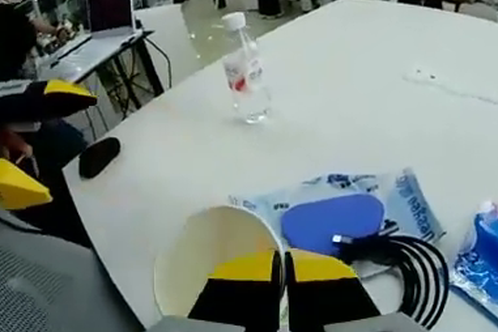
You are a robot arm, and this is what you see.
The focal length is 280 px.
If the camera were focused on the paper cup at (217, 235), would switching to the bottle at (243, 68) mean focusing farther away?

yes

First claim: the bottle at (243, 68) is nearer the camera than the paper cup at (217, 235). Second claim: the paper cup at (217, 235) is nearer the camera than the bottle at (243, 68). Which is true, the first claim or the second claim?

the second claim

